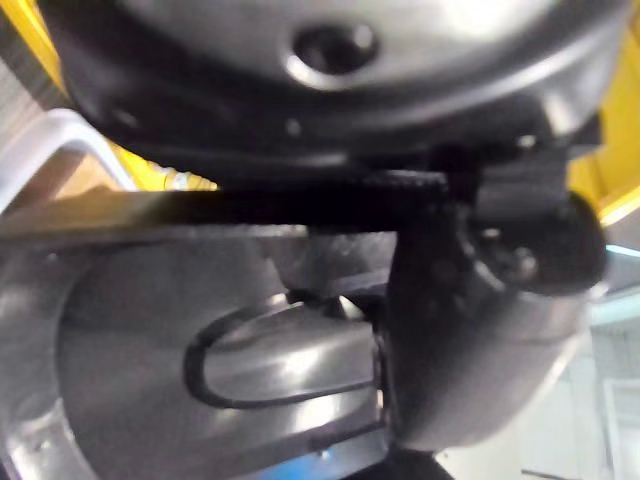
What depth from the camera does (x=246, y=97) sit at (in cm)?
4.3

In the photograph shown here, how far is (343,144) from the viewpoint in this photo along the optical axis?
48 mm

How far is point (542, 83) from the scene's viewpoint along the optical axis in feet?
0.132

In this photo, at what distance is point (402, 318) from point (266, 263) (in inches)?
2.01

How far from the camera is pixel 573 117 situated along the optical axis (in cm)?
4.6

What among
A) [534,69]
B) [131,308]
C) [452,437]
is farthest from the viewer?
[131,308]

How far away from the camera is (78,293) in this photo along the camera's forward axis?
9.3cm

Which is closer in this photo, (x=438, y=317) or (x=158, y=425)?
(x=438, y=317)

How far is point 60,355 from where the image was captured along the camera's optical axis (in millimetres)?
101

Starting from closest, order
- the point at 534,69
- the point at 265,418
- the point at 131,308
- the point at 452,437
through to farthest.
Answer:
the point at 534,69 < the point at 452,437 < the point at 131,308 < the point at 265,418

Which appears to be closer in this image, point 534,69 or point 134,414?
point 534,69

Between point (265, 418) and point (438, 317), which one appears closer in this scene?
point (438, 317)

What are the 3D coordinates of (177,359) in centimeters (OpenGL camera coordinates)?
(-5.7, -3.7, -10.9)

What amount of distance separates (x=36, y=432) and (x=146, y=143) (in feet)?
0.411

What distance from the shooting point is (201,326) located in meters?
0.104

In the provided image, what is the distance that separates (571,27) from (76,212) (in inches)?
3.90

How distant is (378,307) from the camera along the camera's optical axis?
0.366ft

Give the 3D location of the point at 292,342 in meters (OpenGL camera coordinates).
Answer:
(-0.016, -0.033, -0.115)

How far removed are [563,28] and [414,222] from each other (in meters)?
0.035

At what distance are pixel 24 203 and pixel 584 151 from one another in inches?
17.27

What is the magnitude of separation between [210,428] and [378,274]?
93 millimetres

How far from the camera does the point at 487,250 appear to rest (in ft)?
0.156

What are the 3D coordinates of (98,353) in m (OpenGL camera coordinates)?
(-0.080, -0.033, -0.102)
